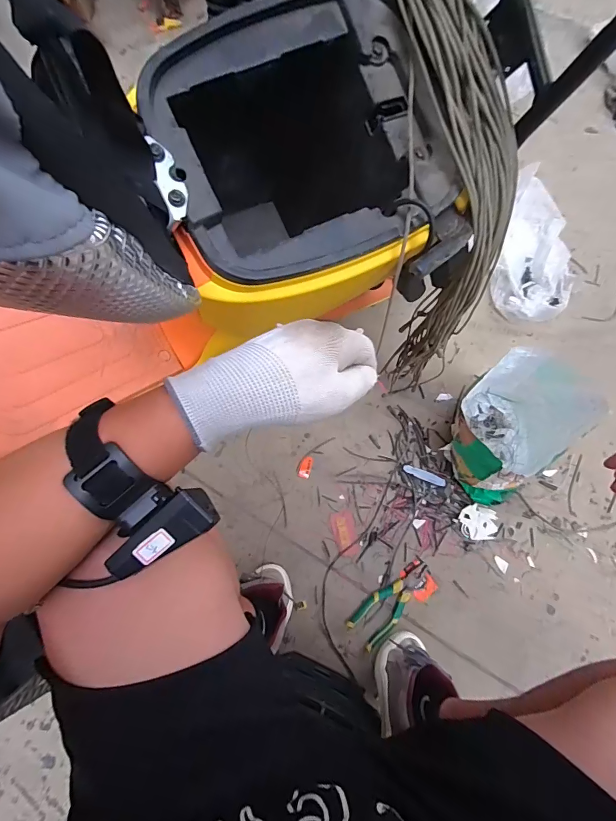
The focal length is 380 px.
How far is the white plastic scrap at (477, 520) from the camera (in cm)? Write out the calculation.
Edge pixels: (456, 521), (497, 521)
Real size parallel to the image plane ≈ 8.9 cm
Apparent size = 497 − 456 = 41 px
Distance from the camera = focal length × real size / apparent size = 380 × 8.9 / 41 = 82.5 cm
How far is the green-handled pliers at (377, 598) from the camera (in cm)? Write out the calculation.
Edge pixels: (416, 561), (351, 628)
Real size parallel to the image plane ≈ 18.6 cm
Apparent size = √((416 − 351)² + (628 − 561)²) = 93 px
Distance from the camera = focal length × real size / apparent size = 380 × 18.6 / 93 = 76.0 cm
